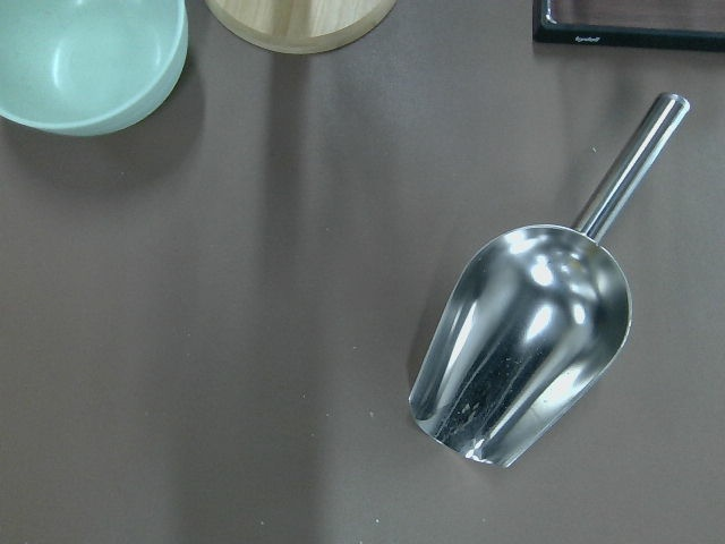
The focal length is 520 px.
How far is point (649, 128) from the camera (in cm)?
28.8
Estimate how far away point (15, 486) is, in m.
0.322
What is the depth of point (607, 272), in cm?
29.2
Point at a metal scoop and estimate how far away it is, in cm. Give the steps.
Location: (535, 323)
Edge pixels: (511, 232), (630, 322)
Apparent size = √((630 − 511)² + (322 − 232)²) = 149 px
Physical size ≈ 8.1 cm
Depth = focal length × physical size / apparent size = 520 × 8.1 / 149 = 28.3 cm
